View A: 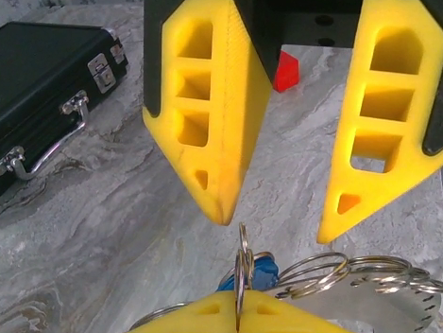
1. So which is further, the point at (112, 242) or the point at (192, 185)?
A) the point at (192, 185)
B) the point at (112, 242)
B) the point at (112, 242)
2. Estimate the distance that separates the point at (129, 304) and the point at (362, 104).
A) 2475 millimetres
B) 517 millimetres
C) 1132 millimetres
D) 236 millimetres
D) 236 millimetres
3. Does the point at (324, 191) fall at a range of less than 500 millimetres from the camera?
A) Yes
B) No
A) Yes
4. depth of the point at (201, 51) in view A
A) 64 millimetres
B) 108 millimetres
B) 108 millimetres
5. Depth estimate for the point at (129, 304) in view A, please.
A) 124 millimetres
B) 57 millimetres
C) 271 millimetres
C) 271 millimetres
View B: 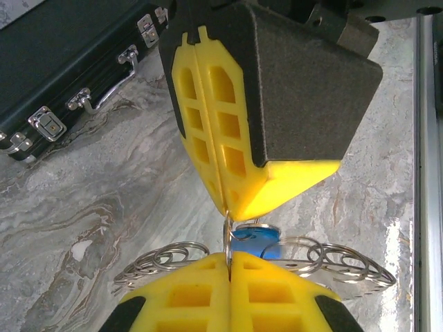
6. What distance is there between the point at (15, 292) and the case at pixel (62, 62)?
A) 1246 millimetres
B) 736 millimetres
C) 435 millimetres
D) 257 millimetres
D) 257 millimetres
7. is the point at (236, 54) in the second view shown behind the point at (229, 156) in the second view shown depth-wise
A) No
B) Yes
A) No
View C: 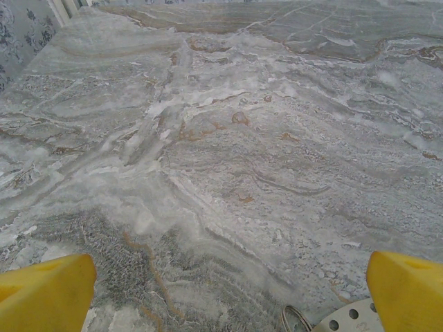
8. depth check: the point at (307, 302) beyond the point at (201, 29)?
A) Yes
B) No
B) No
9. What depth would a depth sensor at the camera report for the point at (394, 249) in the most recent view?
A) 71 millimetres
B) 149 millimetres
B) 149 millimetres
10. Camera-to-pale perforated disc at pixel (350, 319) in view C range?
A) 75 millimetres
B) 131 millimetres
B) 131 millimetres
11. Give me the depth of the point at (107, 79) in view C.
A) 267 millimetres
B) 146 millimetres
A) 267 millimetres
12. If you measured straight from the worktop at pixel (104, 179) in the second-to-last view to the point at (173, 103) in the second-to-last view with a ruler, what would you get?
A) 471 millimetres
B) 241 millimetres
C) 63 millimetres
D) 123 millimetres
B) 241 millimetres
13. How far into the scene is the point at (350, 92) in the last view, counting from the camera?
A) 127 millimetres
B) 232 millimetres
B) 232 millimetres
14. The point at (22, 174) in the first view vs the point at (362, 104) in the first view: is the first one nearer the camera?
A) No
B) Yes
A) No
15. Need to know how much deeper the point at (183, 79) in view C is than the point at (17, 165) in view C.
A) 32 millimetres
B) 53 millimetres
B) 53 millimetres
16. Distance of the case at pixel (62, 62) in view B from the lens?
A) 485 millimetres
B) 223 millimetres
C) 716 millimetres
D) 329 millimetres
D) 329 millimetres
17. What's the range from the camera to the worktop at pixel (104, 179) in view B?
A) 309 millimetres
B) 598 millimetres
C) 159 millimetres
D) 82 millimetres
A) 309 millimetres
